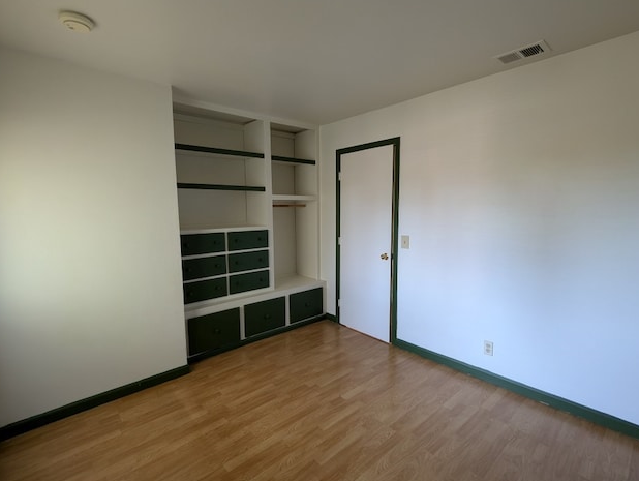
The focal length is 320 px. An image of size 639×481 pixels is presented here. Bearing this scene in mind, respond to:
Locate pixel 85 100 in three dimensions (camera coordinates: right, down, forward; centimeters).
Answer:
(-165, -99, 228)

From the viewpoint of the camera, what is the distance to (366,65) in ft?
7.57

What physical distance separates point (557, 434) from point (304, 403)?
1.70 meters

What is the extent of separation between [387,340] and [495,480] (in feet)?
5.82

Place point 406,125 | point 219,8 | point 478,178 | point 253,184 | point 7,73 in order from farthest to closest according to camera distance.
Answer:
point 253,184, point 406,125, point 478,178, point 7,73, point 219,8

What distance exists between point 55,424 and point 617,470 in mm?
3560

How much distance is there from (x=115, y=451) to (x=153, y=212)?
5.43 feet

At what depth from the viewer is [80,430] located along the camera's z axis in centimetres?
219

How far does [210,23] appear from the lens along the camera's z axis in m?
1.76

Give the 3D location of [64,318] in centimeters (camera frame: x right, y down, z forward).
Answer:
(-179, 54, 227)

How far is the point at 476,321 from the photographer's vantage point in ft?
9.00

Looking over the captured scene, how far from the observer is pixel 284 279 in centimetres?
426

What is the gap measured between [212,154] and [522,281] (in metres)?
3.10

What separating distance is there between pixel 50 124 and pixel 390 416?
3068 mm

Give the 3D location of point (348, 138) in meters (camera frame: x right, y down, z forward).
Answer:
(0.34, -1.18, 3.70)

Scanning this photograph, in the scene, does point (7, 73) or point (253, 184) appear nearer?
point (7, 73)

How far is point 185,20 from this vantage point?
1.73 meters

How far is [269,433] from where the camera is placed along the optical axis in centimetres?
212

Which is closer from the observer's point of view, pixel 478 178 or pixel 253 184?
pixel 478 178

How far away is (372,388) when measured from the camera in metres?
2.64

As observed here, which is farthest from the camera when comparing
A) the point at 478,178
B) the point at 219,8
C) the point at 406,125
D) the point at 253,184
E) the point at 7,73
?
the point at 253,184

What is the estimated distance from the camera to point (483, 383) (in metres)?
2.69
